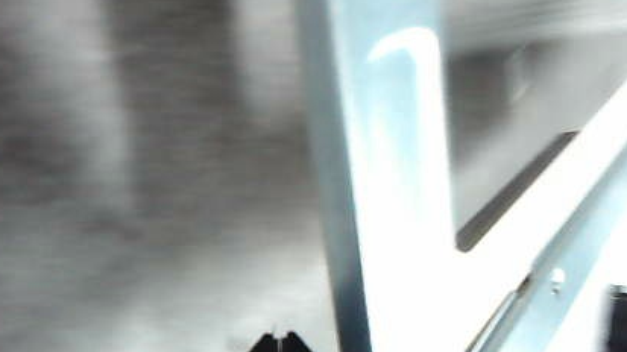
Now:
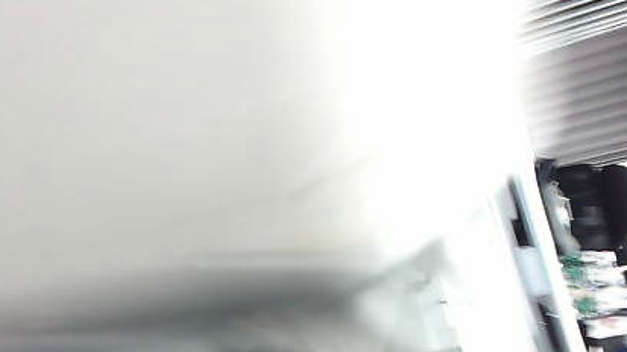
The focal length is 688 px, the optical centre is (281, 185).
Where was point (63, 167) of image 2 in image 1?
out of view
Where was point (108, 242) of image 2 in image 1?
out of view
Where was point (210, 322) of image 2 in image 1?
out of view
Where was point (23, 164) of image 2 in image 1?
out of view
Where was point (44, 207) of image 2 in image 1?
out of view
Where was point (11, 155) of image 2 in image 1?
out of view
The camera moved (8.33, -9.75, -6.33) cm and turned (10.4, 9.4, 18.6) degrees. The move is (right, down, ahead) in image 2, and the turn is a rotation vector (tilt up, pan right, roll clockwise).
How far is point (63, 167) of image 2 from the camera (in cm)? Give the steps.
Same point in image 1: out of view, so can't triangulate
Depth ≈ 21.2 cm
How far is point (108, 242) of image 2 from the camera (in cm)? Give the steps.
Same point in image 1: out of view, so can't triangulate
Depth ≈ 21.3 cm
